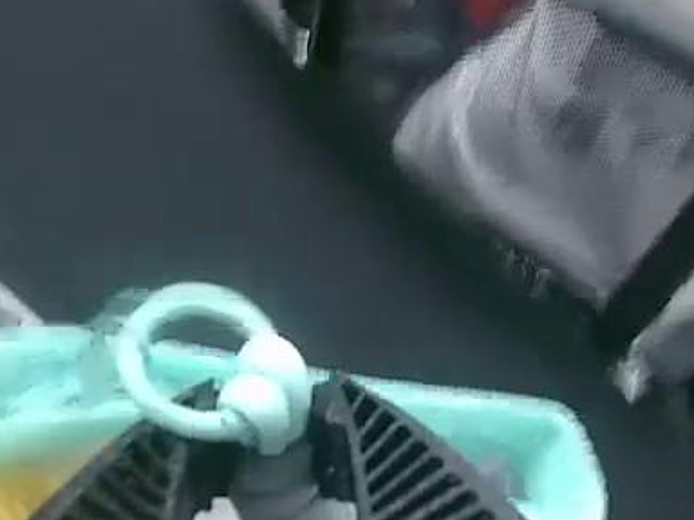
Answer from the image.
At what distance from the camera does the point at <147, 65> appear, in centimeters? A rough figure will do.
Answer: 60cm
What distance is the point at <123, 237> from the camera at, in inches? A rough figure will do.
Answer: 18in
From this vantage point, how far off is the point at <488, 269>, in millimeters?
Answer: 576mm
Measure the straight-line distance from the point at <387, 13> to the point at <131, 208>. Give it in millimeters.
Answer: 285mm
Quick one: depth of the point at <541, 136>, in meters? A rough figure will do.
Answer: 0.59m
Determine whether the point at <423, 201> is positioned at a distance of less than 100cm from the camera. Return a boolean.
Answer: True
